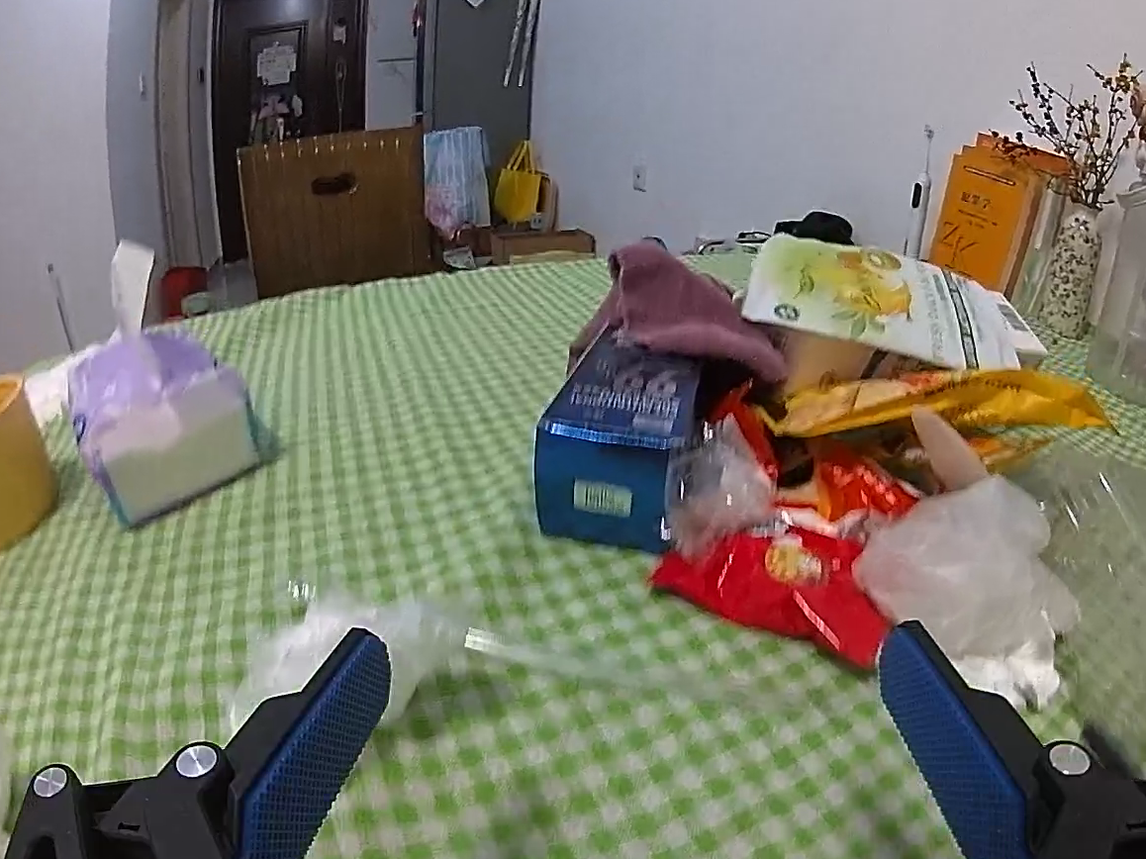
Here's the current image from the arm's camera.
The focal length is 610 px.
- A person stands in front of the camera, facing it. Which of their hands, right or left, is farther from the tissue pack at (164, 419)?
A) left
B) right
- A
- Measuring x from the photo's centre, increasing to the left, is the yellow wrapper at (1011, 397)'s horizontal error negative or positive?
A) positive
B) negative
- B
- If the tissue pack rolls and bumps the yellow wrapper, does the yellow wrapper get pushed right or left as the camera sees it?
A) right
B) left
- A
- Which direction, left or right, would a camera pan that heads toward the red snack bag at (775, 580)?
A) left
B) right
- B
